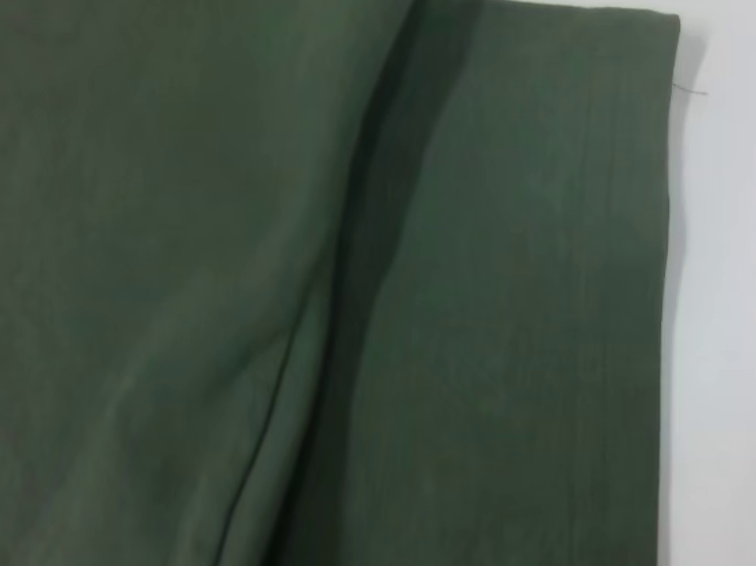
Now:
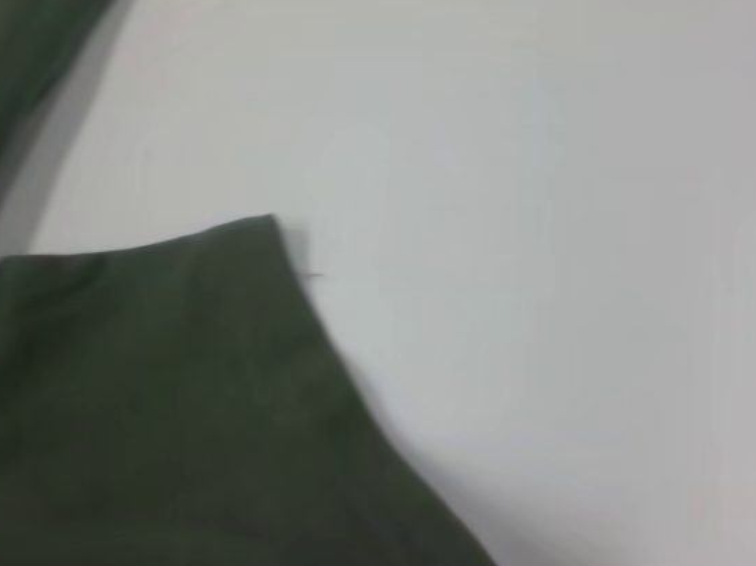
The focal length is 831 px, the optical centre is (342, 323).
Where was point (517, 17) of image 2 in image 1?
out of view
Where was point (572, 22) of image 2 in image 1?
out of view
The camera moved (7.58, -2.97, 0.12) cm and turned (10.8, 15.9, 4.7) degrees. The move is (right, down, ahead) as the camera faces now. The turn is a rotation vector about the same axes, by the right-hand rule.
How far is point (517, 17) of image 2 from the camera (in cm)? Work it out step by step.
Match in image 1: out of view, so can't triangulate
Estimated depth ≈ 31.7 cm
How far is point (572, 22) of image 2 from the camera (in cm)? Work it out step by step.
Match in image 1: out of view, so can't triangulate
Estimated depth ≈ 31.8 cm
